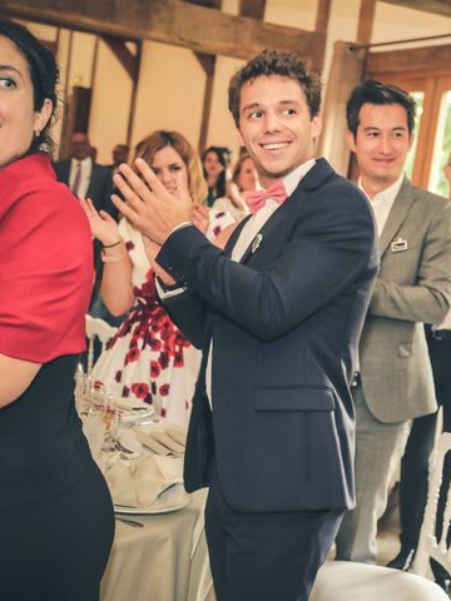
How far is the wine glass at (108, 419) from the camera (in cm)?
208.6
